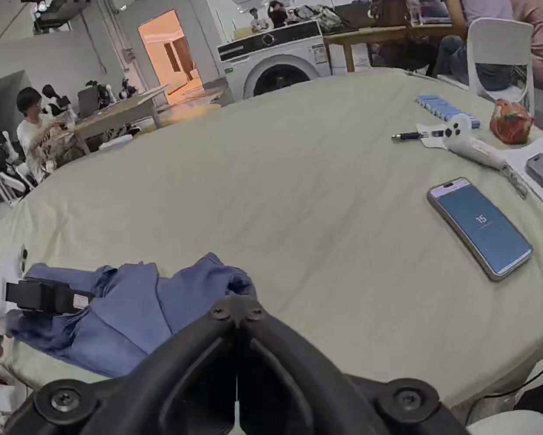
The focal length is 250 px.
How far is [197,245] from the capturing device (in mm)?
331

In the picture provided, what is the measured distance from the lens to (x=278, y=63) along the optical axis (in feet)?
3.846

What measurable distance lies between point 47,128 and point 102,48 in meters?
4.960

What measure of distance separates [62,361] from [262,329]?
313 millimetres

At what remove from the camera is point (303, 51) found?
1.124 metres

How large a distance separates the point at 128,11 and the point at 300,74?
6.157 m

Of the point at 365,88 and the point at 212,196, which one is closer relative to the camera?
the point at 212,196

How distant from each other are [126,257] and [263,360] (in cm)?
34.8

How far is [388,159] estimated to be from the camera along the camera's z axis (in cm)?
37.1

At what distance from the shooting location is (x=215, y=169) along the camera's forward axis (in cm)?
50.1

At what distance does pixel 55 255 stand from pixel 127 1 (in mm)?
7030

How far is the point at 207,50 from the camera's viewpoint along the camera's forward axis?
4924 mm

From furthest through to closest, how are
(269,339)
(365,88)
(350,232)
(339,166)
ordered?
(365,88)
(339,166)
(350,232)
(269,339)

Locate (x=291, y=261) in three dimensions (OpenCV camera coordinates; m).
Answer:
(0.022, 0.049, 0.275)

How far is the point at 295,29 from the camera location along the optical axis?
41.61 inches

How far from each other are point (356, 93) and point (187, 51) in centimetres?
620.3

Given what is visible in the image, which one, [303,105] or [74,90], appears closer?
[303,105]

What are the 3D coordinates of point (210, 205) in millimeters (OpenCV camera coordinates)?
(-100, -18, 398)

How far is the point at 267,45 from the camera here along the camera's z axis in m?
1.102

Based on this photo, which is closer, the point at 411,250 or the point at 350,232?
the point at 411,250

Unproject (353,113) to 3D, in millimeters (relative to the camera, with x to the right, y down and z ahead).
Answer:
(204, -242, 546)

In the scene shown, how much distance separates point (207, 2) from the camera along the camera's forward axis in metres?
4.158

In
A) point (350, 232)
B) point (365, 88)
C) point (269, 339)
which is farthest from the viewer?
point (365, 88)
